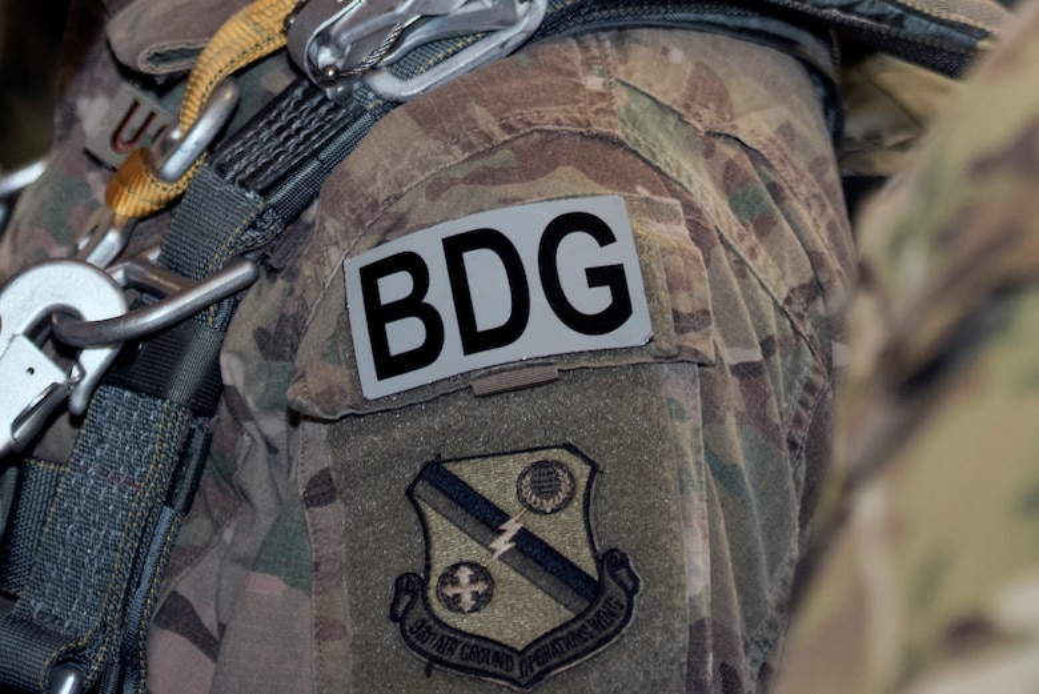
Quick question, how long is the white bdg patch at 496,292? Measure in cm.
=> ~9.1 centimetres
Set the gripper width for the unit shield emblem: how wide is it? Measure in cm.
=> ~7.0 centimetres
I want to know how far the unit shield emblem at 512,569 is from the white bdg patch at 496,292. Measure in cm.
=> ~8.5 centimetres
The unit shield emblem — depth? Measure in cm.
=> ~55.5 centimetres
